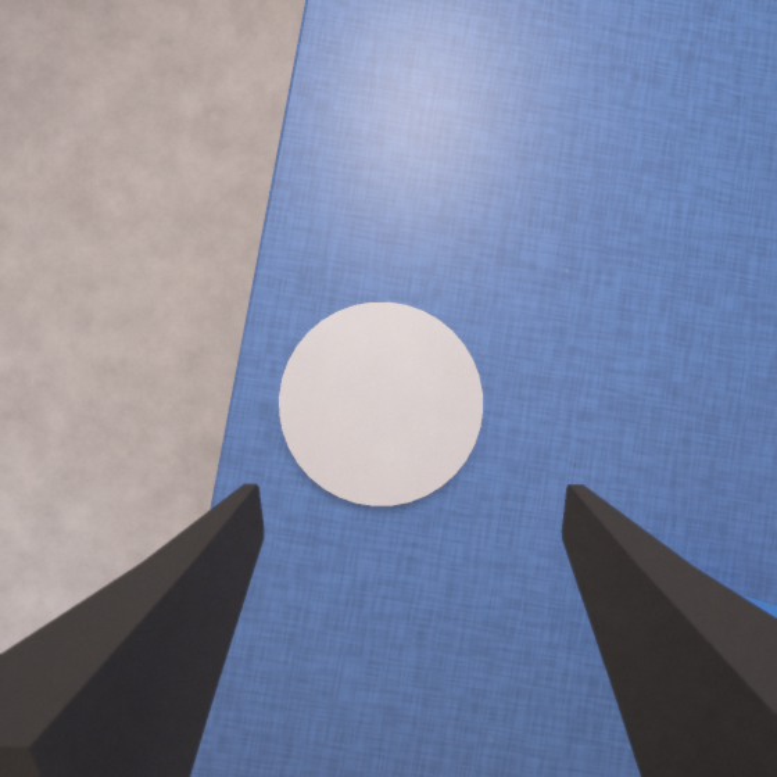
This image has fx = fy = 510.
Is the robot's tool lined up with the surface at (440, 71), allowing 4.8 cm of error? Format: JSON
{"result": false}
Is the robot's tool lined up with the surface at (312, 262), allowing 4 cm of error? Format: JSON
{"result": false}
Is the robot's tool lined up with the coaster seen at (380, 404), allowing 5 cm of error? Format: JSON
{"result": true}
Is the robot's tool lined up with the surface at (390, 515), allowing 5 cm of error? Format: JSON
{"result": false}
